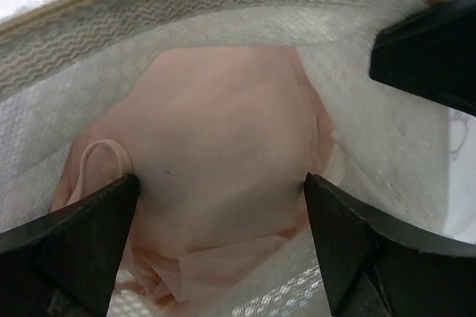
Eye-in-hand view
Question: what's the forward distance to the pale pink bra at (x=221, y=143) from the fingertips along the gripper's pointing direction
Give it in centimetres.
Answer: 0.9 centimeters

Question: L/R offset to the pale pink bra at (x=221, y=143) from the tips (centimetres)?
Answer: left 0.1 centimeters

